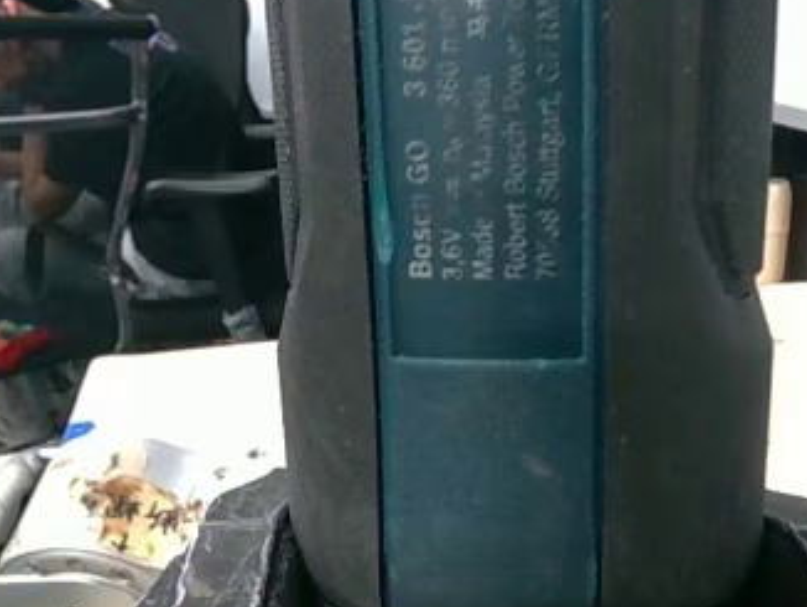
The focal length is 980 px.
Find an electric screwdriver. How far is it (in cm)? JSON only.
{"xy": [523, 1], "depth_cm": 5.9}
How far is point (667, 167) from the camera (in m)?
0.06
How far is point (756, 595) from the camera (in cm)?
7.9
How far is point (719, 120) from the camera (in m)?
0.06
